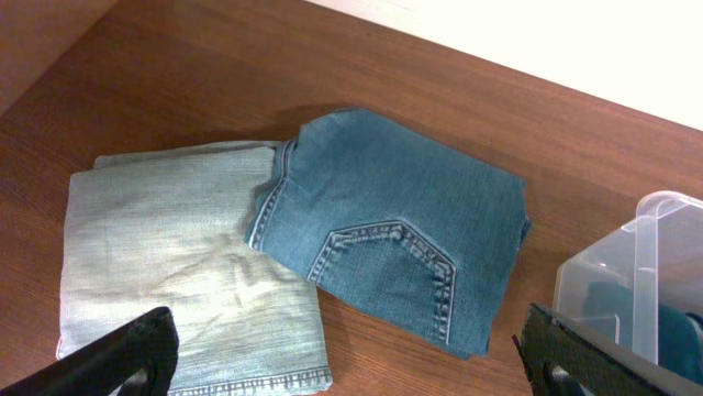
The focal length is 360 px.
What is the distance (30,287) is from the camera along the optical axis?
34.0cm

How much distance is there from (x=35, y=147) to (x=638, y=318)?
595 mm

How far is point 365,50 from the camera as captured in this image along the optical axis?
1.659ft

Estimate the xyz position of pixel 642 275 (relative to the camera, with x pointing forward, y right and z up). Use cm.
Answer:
(24.8, 20.4, -5.4)

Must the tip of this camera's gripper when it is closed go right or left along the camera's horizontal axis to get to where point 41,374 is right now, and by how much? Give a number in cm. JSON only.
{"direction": "left", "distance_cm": 5.3}

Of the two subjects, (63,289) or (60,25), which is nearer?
(63,289)

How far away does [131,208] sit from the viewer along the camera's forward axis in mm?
323

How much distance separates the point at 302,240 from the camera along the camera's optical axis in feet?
1.063

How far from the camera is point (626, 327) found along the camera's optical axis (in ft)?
0.814

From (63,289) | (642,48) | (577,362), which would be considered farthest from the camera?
(642,48)

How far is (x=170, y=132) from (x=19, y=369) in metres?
0.266

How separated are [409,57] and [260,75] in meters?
0.208

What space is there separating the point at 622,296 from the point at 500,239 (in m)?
0.099

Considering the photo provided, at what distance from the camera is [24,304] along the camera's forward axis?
1.093 feet

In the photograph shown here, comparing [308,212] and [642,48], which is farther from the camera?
[642,48]

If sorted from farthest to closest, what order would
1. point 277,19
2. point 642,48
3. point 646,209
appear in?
point 277,19, point 642,48, point 646,209

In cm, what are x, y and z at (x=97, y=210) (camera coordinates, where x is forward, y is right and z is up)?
(31.9, -23.1, -1.0)

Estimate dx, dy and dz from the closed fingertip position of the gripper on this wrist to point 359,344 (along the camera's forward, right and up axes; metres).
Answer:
(0.245, 0.008, -0.105)

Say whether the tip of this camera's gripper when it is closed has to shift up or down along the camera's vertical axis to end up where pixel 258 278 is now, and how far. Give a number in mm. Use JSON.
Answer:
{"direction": "down", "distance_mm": 39}

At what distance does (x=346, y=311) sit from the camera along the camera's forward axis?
35.2 cm

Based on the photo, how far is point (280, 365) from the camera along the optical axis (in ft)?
0.993

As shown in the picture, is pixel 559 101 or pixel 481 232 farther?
pixel 559 101

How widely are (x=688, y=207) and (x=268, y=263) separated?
346mm

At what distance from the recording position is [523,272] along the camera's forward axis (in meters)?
0.384

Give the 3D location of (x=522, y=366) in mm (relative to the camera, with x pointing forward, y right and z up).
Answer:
(342, 164, -162)

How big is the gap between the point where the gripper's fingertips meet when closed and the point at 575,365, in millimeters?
52

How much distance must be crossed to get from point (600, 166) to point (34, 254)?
648 millimetres
